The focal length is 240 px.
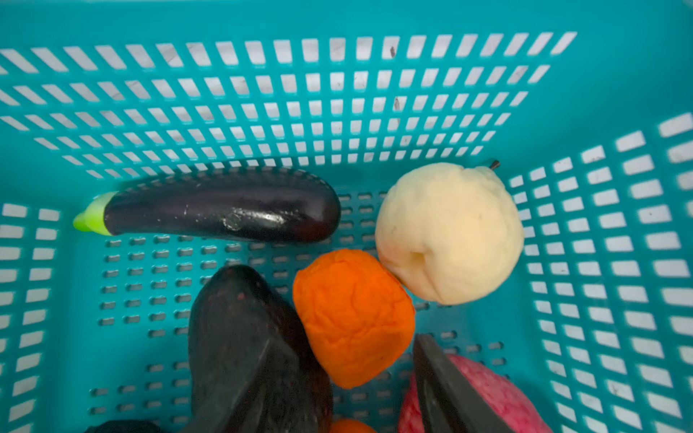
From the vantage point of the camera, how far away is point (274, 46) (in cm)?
9.3

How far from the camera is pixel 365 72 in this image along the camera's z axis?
0.108 m

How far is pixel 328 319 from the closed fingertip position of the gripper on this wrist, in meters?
0.012

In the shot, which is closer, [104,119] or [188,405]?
[104,119]

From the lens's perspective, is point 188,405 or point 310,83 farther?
point 188,405

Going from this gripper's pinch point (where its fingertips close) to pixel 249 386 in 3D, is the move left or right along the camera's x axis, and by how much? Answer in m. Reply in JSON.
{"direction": "left", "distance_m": 0.026}

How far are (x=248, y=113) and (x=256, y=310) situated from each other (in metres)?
0.087

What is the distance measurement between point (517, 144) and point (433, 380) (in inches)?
5.75

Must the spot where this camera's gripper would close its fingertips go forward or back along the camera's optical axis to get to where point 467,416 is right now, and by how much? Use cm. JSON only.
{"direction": "back", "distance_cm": 3.6}

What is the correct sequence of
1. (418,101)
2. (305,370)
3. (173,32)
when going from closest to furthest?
1. (173,32)
2. (305,370)
3. (418,101)

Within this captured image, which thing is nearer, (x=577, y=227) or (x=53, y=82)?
(x=53, y=82)

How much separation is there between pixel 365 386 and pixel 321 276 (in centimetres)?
8.6

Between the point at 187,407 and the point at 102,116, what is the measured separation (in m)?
0.154

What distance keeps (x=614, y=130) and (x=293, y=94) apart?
0.508 feet

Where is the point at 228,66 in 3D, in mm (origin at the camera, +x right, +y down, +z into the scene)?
(-45, -53, 97)

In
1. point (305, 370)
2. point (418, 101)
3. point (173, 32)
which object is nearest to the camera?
point (173, 32)

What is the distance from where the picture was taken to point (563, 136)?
0.448 feet

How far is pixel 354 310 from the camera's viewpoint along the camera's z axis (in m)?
0.103

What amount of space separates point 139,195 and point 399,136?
15.1 cm

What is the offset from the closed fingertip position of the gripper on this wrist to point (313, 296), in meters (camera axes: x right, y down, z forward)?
(-0.012, -0.014, 0.013)

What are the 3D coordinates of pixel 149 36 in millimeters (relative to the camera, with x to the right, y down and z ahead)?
(-67, -56, 84)

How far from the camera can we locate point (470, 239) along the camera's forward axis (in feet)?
0.354

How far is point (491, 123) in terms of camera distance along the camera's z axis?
143 millimetres

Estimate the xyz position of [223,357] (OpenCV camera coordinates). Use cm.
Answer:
(-4.7, 5.6, 9.7)

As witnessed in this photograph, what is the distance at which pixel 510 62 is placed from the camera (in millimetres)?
110

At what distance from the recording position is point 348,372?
4.03 inches

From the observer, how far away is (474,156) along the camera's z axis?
0.171m
